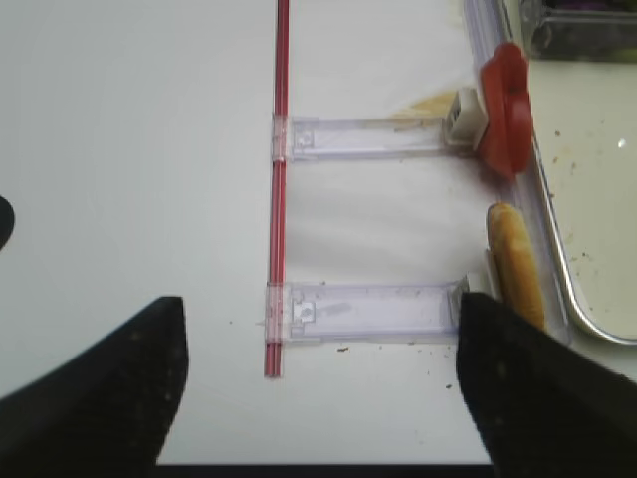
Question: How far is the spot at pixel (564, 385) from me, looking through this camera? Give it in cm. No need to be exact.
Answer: 8 centimeters

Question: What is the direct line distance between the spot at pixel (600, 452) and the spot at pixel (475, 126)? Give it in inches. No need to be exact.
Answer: 12 inches

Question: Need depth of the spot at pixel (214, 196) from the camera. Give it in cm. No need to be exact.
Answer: 36 centimeters

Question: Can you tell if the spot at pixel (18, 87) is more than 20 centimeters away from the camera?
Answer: Yes

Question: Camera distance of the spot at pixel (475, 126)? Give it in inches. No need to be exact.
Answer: 14 inches

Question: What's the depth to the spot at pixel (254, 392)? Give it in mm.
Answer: 302 millimeters

